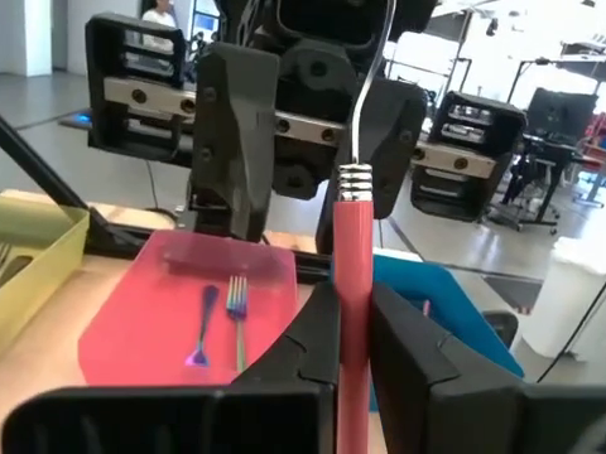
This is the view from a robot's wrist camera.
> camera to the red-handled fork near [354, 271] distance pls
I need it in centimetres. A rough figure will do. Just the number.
9
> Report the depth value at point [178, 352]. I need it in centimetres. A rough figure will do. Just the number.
44
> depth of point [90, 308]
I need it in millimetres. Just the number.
473
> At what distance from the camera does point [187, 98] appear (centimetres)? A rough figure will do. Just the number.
18
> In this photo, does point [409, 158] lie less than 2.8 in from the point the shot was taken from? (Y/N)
N
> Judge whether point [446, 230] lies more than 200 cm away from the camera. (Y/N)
Y
